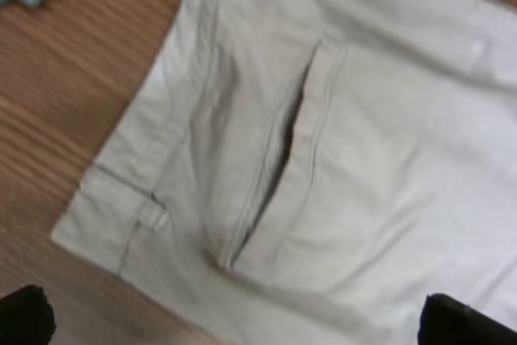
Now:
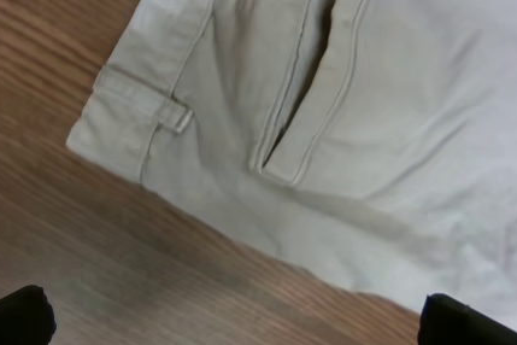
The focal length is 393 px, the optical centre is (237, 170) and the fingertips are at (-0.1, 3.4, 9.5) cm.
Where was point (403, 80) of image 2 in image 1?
[356, 186]
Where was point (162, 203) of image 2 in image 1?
[138, 293]
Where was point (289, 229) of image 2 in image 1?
[255, 321]
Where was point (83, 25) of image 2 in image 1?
[74, 124]
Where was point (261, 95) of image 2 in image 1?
[231, 200]
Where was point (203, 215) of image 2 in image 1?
[177, 307]
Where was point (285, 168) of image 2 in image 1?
[251, 266]
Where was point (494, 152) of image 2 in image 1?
[439, 248]
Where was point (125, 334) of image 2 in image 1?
out of view
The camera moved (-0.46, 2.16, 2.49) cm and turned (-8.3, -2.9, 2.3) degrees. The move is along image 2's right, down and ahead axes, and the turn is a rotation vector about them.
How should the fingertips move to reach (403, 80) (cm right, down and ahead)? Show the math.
In image 1: (356, 186)
Lens distortion: small
Corrected for the turn = (356, 186) rotated by (8.3, 2.9, -2.3) degrees = (378, 123)
Parallax in y = 123 − 80 = 43 px
Pixels from centre = 123 − 170 = -47 px
Depth = (focal length × move down − pixels from centre × move ahead) ÷ parallax = (393 × 2.16 − (-47) × 2.49) ÷ 43 = (848.88 − (-117.03)) ÷ 43 = 965.91 ÷ 43 = 22.5 cm
Right of the camera = (x − centre x) × depth ÷ focal length = (403 − 237) × 22.5 ÷ 393 = 9.5 cm
Down from the camera = (y − centre y) × depth ÷ focal length = (80 − 170) × 22.5 ÷ 393 = -5.2 cm
Offset = (right, down, depth) − fingertips = (9.5, -5.2, 22.5) − (-0.1, 3.4, 9.5) = (9.6, -8.6, 13.0) cm
Would the fingertips close on that exact spot? no
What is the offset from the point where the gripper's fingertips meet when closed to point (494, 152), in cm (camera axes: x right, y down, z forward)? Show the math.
In image 1: (439, 248)
Lens distortion: small
Corrected for the turn = (439, 248) rotated by (8.3, 2.9, -2.3) degrees = (463, 183)
Parallax in x = 463 − 494 = -31 px
Pixels from centre = 463 − 237 = 226 px
Depth = (focal length × move right − pixels from centre × move ahead) ÷ parallax = (393 × (-0.46) − 226 × 2.49) ÷ (-31) = (-180.78 − 562.74) ÷ (-31) = -743.52 ÷ (-31) = 24.0 cm
Right of the camera ≈ 15.9 cm
Down from the camera ≈ -1.1 cm
Offset = (right, down, depth) − fingertips = (15.9, -1.1, 24.0) − (-0.1, 3.4, 9.5) = (16.0, -4.5, 14.5) cm
Would the fingertips close on that exact spot? no
